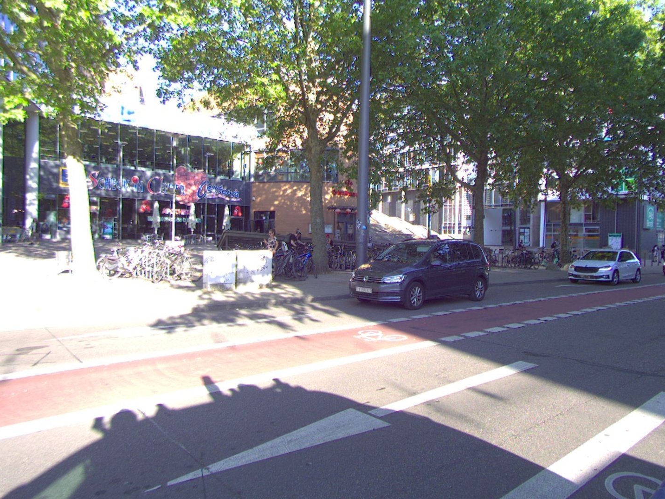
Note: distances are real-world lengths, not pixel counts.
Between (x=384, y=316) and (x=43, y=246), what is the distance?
87.5 feet

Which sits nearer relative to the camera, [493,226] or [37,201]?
[37,201]

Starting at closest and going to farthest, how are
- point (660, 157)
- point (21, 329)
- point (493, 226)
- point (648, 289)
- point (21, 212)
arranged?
point (21, 329) < point (648, 289) < point (660, 157) < point (21, 212) < point (493, 226)

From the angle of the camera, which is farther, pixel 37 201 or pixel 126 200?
pixel 126 200

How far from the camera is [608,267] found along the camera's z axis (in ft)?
61.8

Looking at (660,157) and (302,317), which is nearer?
(302,317)

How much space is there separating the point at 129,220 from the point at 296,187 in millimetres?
15510

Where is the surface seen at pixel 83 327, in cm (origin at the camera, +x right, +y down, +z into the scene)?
(-418, 126, 763)

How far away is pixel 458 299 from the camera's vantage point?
12.5 m

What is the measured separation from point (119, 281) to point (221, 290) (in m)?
3.86

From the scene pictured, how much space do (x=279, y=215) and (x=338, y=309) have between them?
3556cm

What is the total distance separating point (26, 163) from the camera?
109 ft

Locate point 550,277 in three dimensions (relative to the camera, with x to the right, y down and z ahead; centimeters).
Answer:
(942, 115, 2033)

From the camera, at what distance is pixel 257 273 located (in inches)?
502

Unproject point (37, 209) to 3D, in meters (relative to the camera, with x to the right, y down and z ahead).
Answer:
(-22.17, -2.89, 33.85)

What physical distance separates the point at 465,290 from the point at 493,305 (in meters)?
1.03

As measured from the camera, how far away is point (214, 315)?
9.03 m

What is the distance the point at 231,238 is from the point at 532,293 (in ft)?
64.0

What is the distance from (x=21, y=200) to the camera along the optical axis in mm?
33911

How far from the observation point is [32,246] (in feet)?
90.8

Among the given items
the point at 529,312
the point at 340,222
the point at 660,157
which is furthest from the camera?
the point at 340,222

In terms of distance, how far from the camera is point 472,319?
923 centimetres

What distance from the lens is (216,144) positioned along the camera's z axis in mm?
43650
